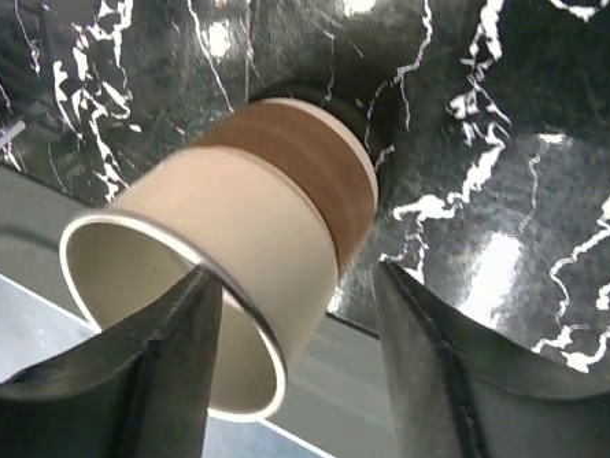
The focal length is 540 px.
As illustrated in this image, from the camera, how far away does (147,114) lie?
229 millimetres

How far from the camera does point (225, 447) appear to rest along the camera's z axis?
15.81 inches

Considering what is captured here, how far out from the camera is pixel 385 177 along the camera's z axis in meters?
0.189

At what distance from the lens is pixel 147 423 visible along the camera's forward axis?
79 millimetres

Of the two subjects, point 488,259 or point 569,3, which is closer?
point 569,3

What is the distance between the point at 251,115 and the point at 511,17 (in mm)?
84

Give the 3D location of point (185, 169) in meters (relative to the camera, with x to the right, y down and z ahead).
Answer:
(-0.034, -0.017, 0.150)

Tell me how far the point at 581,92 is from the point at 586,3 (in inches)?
0.93

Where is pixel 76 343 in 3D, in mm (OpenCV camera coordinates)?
(-180, 90, 424)

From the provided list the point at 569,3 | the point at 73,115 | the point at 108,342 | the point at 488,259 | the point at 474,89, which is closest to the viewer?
the point at 108,342

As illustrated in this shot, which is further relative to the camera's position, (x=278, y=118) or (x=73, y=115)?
(x=73, y=115)

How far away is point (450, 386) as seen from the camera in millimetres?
76

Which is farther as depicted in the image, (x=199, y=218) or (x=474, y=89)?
(x=474, y=89)

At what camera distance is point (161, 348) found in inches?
3.45

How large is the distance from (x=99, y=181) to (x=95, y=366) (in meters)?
0.218

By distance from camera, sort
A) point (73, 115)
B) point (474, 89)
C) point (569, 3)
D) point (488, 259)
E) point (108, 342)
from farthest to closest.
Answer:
point (73, 115)
point (488, 259)
point (474, 89)
point (569, 3)
point (108, 342)

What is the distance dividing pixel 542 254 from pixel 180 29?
0.490 feet

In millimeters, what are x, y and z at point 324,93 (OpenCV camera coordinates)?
(6, -46, 181)

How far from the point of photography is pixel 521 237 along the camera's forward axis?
178 mm

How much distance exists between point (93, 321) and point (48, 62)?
0.134 meters

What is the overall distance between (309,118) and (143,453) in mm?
122

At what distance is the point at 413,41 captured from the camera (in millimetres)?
155

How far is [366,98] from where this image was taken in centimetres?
17.4
